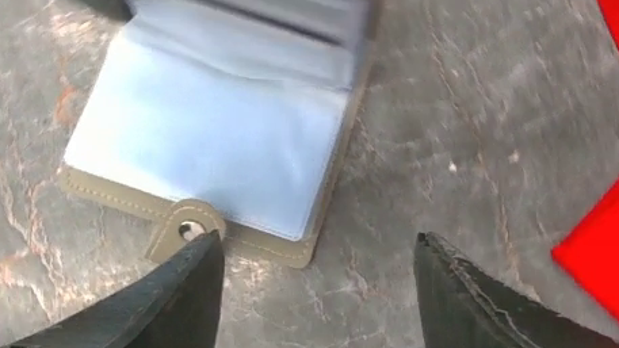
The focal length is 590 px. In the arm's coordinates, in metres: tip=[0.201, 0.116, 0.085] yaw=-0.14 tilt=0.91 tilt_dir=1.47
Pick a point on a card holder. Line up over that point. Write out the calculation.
Card holder: pixel (211, 132)
Spot straight below the gripper: (328, 220)
Error right in the picture ≈ -0.045 m
Error up in the picture ≈ 0.035 m
Picture right, in the arm's axes = (cos(yaw), sin(yaw)) = (cos(-0.14), sin(-0.14)) = (0.990, -0.140)
Picture up, in the arm's axes = (-sin(yaw), cos(yaw)) = (0.140, 0.990)
Move = error right · picture right + error up · picture up = -0.045 · (0.990, -0.140) + 0.035 · (0.140, 0.990) = (-0.040, 0.041) m
Target = tip + move = (0.201, 0.116) + (-0.040, 0.041) = (0.161, 0.157) m
Distance to move = √((-0.040)² + 0.041²) = 0.057 m
Lined up to begin with (within 0.02 m)? 0.057 ≥ 0.02, so no
